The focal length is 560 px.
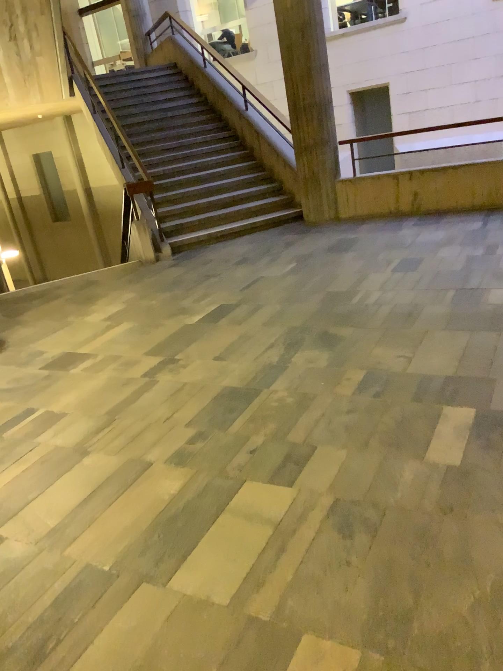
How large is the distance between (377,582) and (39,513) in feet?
4.86

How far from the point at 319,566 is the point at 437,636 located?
16.9 inches

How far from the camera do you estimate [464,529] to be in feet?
6.23

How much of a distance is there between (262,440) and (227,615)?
99cm

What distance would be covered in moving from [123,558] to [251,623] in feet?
1.98

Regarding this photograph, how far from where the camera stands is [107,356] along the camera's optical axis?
4062mm

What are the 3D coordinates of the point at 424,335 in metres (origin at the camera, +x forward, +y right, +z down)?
(3.44, 1.07, 0.05)

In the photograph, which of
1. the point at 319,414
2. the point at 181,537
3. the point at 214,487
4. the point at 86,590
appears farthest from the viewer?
the point at 319,414

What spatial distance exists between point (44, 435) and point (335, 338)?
1.86m

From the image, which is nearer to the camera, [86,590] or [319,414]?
[86,590]

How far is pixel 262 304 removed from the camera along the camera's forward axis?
456 centimetres

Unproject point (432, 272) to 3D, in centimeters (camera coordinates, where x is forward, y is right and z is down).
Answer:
(452, 147, -45)

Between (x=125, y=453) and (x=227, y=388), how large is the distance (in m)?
0.74

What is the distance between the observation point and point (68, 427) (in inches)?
123

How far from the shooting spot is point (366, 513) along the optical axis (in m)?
2.06

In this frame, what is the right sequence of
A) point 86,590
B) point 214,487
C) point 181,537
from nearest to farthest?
point 86,590
point 181,537
point 214,487

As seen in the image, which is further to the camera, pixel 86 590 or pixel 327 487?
pixel 327 487

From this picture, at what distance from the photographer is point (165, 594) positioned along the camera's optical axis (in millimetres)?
1871

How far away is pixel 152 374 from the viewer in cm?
360

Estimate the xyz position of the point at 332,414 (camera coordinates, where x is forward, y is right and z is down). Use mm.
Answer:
(2764, 409, 426)

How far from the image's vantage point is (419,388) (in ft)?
9.37

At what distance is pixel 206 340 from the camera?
4.01 meters
